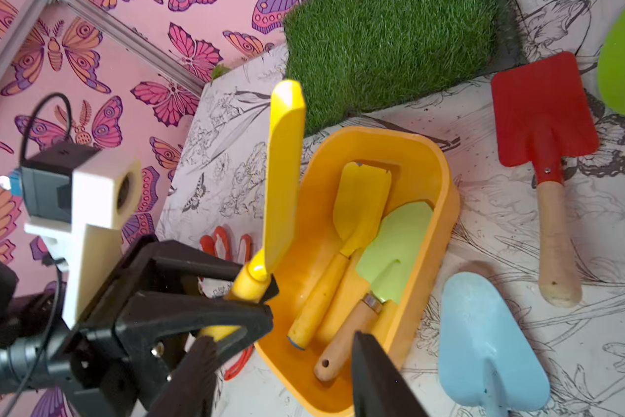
[INFO] camera range to the smaller yellow shovel at x=362, y=204: 38 cm
[INFO] range to the pale green shovel at x=396, y=248 from gripper tips: 27 cm
[INFO] TCP lateral offset to the smaller yellow shovel at x=362, y=204: right by 9 cm
